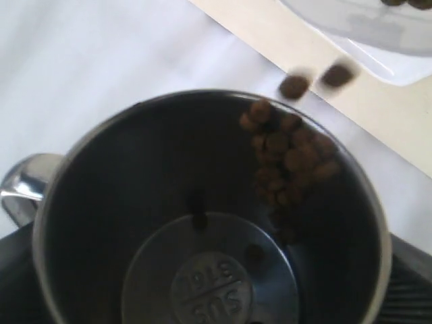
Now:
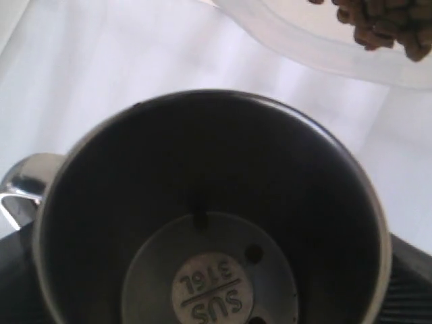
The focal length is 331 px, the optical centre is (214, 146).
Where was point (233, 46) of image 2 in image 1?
[213, 59]
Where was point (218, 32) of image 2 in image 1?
[202, 41]
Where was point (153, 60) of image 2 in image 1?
[128, 47]
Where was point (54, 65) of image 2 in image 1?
[20, 21]
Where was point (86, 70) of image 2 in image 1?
[53, 36]
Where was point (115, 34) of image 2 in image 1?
[96, 10]
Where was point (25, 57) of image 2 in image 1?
out of view
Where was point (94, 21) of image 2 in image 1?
out of view
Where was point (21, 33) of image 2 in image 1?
out of view
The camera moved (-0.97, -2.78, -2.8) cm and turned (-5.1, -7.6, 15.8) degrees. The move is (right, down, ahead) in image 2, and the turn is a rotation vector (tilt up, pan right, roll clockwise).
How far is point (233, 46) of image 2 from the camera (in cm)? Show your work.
Same point in image 1: (213, 59)
Lens distortion: small
With the camera's turn undone = (213, 59) rotated by (5.1, 7.6, -15.8) degrees = (229, 24)
Disparity in y = 24 - 46 = -22 px
Pixels from centre = 24 - 146 = -122 px
Depth = (focal length · move down - pixels from centre · move ahead) / disparity = (331 · (-2.78) - (-122) · (-2.8)) / (-22) = (-920.18 - 341.6) / (-22) = -1261.78 / (-22) = 57.4 cm
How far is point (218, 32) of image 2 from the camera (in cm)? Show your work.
Same point in image 1: (202, 41)
Lens distortion: small
With the camera's turn undone = (202, 41) rotated by (5.1, 7.6, -15.8) degrees = (213, 10)
Disparity in y = 10 - 32 = -22 px
Pixels from centre = 10 - 146 = -136 px
Depth = (focal length · move down - pixels from centre · move ahead) / disparity = (331 · (-2.78) - (-136) · (-2.8)) / (-22) = (-920.18 - 380.8) / (-22) = -1300.98 / (-22) = 59.1 cm
